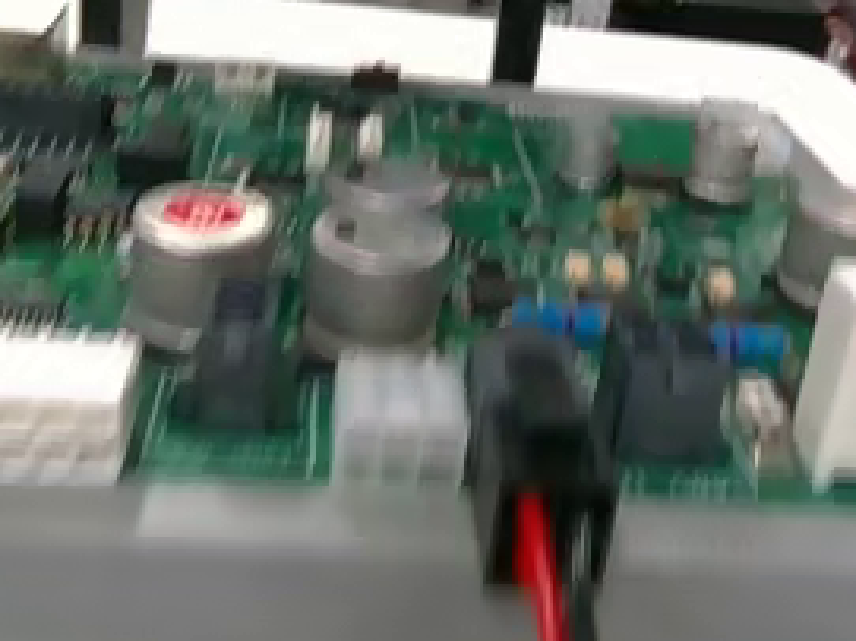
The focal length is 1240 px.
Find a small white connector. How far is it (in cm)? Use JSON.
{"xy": [380, 418], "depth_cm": 13.7}
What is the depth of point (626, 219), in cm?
22.0
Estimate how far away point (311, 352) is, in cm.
16.1
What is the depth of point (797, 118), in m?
0.772
